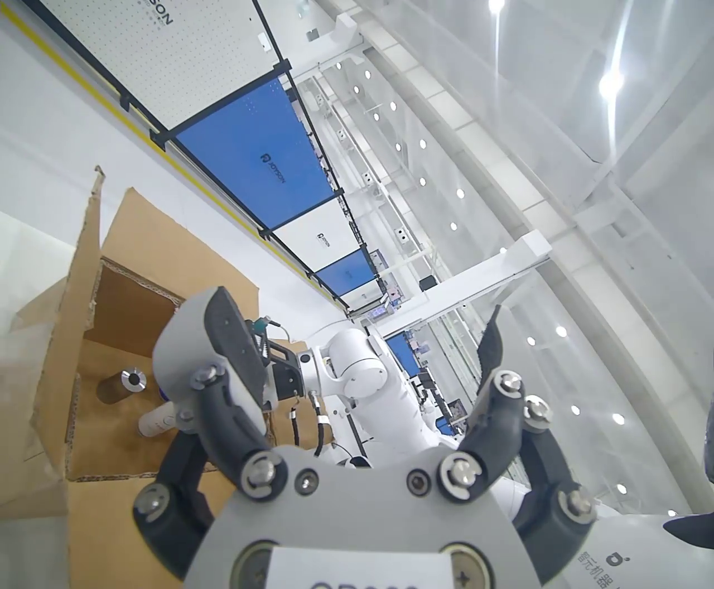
Query: Is it the point at (x=443, y=264) or the point at (x=506, y=357) that's farther from the camera?
Result: point at (x=443, y=264)
Query: Work out whether the point at (x=500, y=381) or the point at (x=256, y=62) is the more distant one.
Result: point at (x=256, y=62)
Query: Quick check: how far is the point at (x=443, y=264) from the point at (x=398, y=22)? Report lengths in metres. Leave out the unit.
Result: 6.31
Query: Checking: how far is the point at (x=607, y=92) from my camera right now? Report lengths in metres. Leave out the unit.
Result: 3.43
Query: So how far away from us is the point at (x=105, y=382) in this picture? Report lengths in metres. Leave out the unit.
Result: 0.36
